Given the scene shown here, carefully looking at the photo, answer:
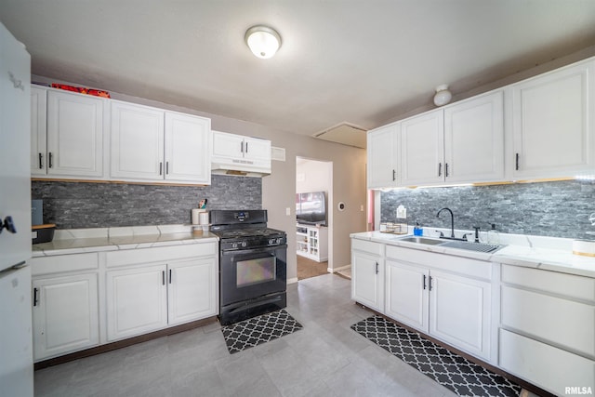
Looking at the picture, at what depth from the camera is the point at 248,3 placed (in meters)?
1.33

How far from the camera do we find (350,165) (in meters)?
4.50

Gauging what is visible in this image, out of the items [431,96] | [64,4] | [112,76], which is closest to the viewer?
[64,4]

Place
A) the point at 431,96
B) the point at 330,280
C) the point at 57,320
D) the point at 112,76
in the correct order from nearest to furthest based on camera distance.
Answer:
the point at 57,320
the point at 112,76
the point at 431,96
the point at 330,280

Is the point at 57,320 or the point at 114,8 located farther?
the point at 57,320

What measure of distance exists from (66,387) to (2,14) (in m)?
2.54

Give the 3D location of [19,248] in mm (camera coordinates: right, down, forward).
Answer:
(-1268, 229, 991)

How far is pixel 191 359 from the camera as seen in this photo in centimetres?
183

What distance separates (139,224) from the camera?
2.47m

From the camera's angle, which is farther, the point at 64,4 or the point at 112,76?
the point at 112,76

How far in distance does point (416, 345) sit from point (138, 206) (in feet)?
10.5

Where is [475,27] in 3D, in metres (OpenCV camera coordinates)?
(1.24, -1.19, 1.51)

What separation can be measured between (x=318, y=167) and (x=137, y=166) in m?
3.70

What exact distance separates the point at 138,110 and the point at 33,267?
1.59 meters

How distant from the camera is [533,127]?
1.73 m

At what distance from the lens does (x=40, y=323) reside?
1656 millimetres

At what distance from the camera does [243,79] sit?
2.15 metres

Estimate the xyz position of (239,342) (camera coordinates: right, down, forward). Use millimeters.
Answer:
(-548, 1359, 2045)

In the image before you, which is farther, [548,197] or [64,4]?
[548,197]

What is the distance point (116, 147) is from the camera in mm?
2145

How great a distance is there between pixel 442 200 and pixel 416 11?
1.92 metres

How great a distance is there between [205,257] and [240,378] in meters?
1.14

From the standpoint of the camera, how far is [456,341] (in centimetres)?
182
